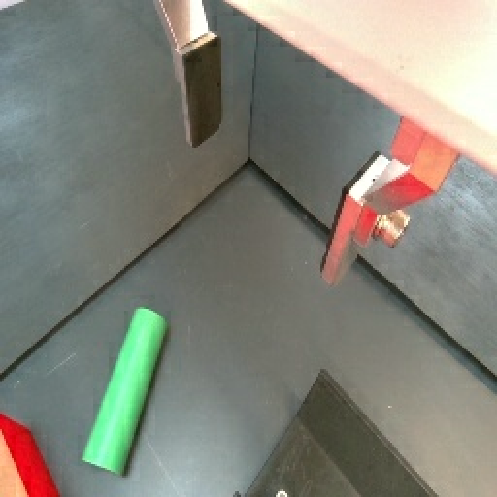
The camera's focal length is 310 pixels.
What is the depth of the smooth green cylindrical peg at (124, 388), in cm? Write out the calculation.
Physical size ≈ 3.1 cm
Opposite edges: (109, 383), (145, 395)
Size in the image = √((145 − 109)² + (395 − 383)²) = 38 px
Depth = focal length × physical size ÷ size in the image = 310 × 3.1 ÷ 38 = 25.3 cm
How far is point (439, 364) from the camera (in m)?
0.289
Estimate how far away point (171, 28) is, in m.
0.124
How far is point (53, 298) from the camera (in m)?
0.296
